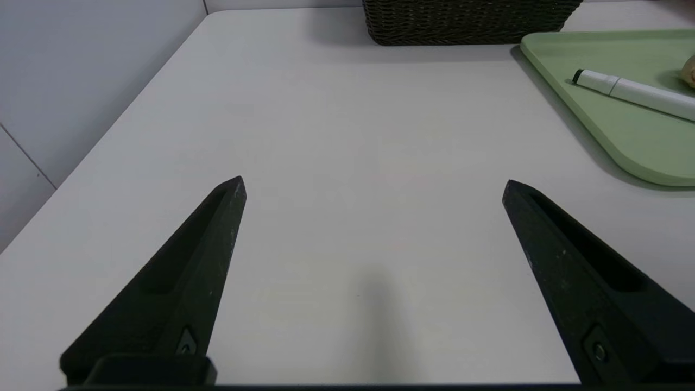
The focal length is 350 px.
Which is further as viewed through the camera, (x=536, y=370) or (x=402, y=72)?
(x=402, y=72)

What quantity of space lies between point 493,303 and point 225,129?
257mm

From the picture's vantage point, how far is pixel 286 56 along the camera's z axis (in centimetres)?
42.3

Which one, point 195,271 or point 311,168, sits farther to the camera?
point 311,168

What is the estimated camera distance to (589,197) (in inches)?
9.48

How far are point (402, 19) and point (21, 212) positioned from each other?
15.98 inches

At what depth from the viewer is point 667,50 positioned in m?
0.400

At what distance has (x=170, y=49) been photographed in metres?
0.464

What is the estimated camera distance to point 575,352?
0.278 feet

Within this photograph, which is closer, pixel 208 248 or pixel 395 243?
pixel 208 248

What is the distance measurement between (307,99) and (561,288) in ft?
0.990

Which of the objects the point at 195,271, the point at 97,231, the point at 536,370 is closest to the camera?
the point at 195,271

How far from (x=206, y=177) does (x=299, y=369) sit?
0.164 meters

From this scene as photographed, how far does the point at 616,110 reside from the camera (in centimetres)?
31.3

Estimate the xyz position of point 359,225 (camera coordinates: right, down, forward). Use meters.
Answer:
(0.008, 0.018, 0.230)

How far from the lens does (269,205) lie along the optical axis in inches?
9.64

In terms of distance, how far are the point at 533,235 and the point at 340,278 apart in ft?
0.395

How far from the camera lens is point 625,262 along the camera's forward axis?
0.080 meters

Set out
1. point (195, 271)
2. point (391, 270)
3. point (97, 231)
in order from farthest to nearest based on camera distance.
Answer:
point (97, 231), point (391, 270), point (195, 271)

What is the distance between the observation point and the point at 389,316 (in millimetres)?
184

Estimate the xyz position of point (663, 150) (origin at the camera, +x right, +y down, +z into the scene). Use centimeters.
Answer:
(24.6, -3.7, 26.9)

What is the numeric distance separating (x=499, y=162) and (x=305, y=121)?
169 mm

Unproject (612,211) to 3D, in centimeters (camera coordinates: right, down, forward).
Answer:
(17.6, 0.9, 23.0)
